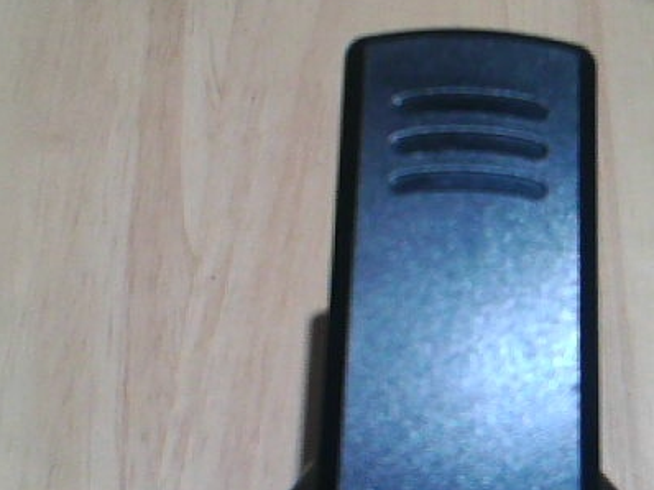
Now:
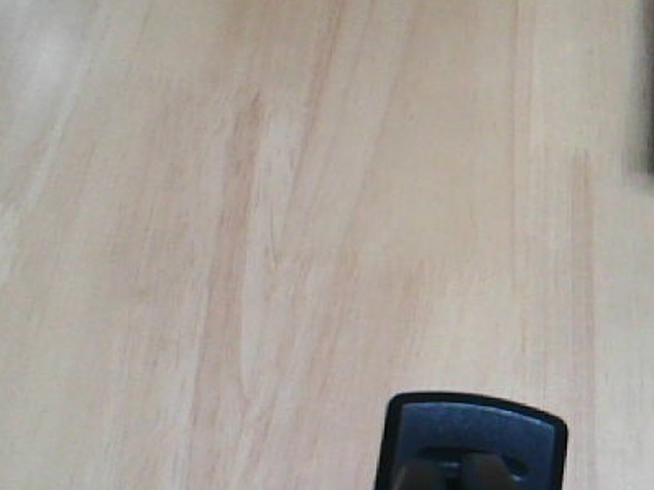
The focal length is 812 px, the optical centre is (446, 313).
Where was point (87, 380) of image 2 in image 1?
out of view
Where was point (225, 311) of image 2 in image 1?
[162, 155]
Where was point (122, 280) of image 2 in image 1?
[29, 124]
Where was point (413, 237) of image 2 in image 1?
hidden
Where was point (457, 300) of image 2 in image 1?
hidden
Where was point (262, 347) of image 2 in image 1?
[210, 196]
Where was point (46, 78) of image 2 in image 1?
out of view
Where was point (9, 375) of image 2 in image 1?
out of view
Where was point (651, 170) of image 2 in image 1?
out of view
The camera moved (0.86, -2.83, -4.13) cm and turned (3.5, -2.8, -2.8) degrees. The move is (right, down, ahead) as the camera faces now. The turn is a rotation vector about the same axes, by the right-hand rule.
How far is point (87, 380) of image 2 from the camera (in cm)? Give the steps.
Same point in image 1: out of view, so can't triangulate
Depth by eye ≈ 23.6 cm
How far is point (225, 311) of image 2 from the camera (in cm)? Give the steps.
Same point in image 1: (162, 155)
Lens distortion: small
Corrected for the turn = (162, 155) rotated by (-3.5, 2.8, 2.8) degrees = (215, 196)
Parallax in y = 196 - 311 = -115 px
Pixels from centre = 196 - 313 = -117 px
Depth = (focal length · move down - pixels from centre · move ahead) / parallax = (812 · (-2.83) - (-117) · (-4.13)) / (-115) = (-2297.96 - 483.21) / (-115) = -2781.17 / (-115) = 24.2 cm
